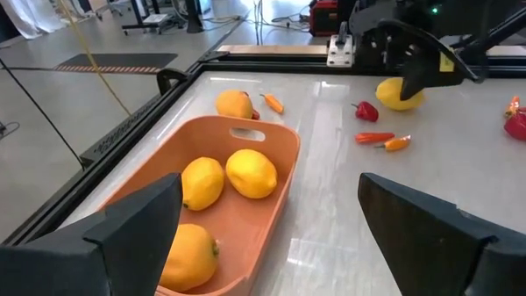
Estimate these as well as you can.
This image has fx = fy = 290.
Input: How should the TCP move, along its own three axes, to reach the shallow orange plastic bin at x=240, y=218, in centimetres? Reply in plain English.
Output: The gripper-frame move from the fingertips to the shallow orange plastic bin at x=240, y=218 is 1.9 centimeters to the left, 13.6 centimeters down and 17.4 centimeters forward.
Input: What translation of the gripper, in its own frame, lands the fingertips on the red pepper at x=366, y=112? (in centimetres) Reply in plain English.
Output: The TCP reaches the red pepper at x=366, y=112 after a tool-frame translation of 17.2 centimeters to the right, 5.4 centimeters down and 33.0 centimeters forward.
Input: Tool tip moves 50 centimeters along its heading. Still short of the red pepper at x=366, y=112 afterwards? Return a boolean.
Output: False
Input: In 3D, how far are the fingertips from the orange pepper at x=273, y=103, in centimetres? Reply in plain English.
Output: The orange pepper at x=273, y=103 lies roughly 40.0 centimeters from the fingertips.
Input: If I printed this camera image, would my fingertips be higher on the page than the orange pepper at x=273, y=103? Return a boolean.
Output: False.
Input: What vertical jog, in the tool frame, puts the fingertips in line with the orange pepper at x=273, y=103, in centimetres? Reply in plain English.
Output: In gripper coordinates, the vertical correction needed to align with the orange pepper at x=273, y=103 is 5.4 centimeters down.
